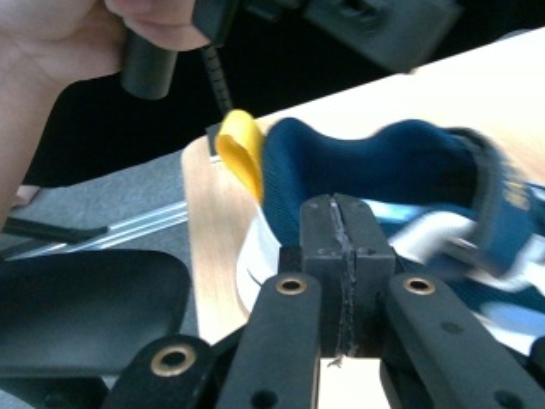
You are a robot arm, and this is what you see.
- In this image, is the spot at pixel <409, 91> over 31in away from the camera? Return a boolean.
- False
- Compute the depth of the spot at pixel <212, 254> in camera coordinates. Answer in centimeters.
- 25.7cm.
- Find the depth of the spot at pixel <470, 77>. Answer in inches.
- 12.8in.
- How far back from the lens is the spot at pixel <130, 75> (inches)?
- 7.5in.
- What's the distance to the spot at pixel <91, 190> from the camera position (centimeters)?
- 145.0cm.
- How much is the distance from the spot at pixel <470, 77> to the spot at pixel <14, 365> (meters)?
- 0.416m.
